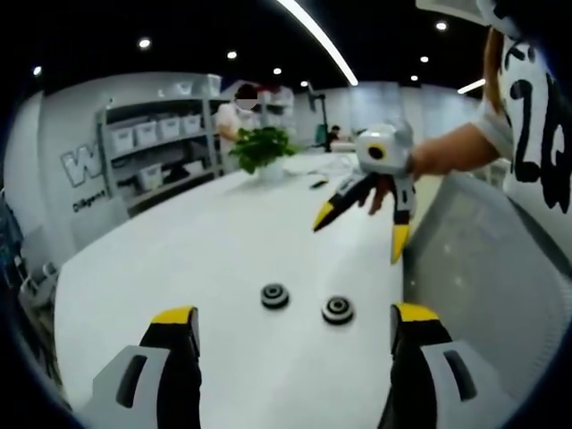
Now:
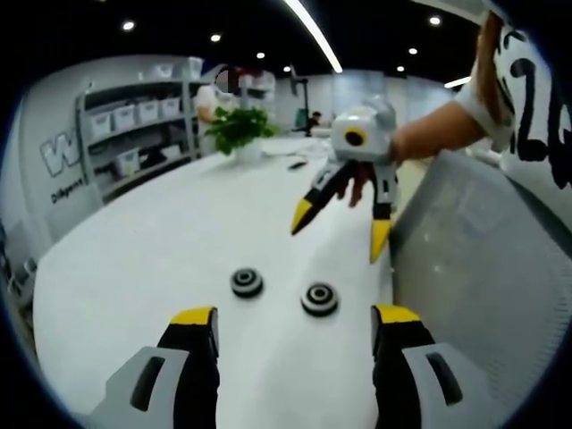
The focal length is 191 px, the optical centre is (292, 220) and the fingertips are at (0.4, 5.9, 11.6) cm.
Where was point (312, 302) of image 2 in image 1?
[331, 313]
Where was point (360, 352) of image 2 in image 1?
[375, 355]
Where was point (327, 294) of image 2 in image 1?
[344, 306]
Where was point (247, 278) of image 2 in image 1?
[275, 292]
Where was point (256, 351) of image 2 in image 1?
[280, 355]
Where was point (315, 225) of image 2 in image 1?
[337, 238]
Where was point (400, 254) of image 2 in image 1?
[414, 267]
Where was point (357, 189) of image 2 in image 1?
[378, 200]
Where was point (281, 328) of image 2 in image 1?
[303, 336]
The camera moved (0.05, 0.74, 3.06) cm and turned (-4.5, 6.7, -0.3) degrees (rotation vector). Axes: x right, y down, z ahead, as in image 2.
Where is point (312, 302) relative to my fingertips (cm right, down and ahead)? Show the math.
Match in image 1: (331, 313)
Lens distortion: small
With the camera's turn undone = (331, 313) rotated by (4.5, -6.7, 0.3) degrees = (307, 294)
Shift in y = 294 - 302 = -8 px, too small to triangulate
Depth ~ 19.8 cm
Right of the camera ~ 2.3 cm
Down from the camera ~ 9.2 cm
Offset = (right, down, depth) - fingertips = (2.3, 9.2, 19.8) - (0.4, 5.9, 11.6) = (1.9, 3.3, 8.2) cm
Between the fingers? no
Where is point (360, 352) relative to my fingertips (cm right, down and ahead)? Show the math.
Match in image 1: (375, 355)
Lens distortion: too large to triangulate
Depth ~ 15.1 cm
Right of the camera ~ 7.0 cm
Down from the camera ~ 13.5 cm
Offset = (right, down, depth) - fingertips = (7.0, 13.5, 15.1) - (0.4, 5.9, 11.6) = (6.6, 7.6, 3.5) cm
Between the fingers? no
